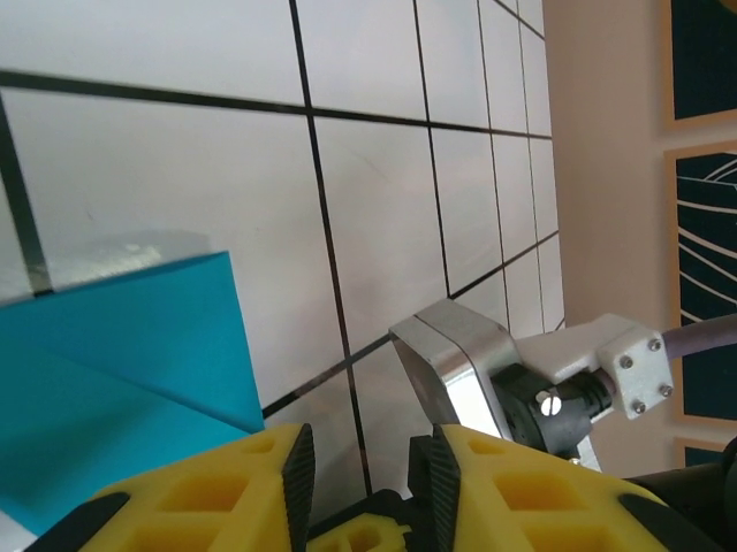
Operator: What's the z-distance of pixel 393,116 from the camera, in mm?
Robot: Around 221 millimetres.
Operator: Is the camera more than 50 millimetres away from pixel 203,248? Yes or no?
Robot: Yes.
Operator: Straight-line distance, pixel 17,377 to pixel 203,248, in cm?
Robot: That's roughly 5.5 centimetres.
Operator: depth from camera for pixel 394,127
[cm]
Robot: Pixel 394,127 sits about 22.2 centimetres away.
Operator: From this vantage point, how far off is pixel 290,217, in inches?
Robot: 6.4 inches or so.
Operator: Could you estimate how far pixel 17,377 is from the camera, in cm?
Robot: About 9.4 centimetres from the camera.
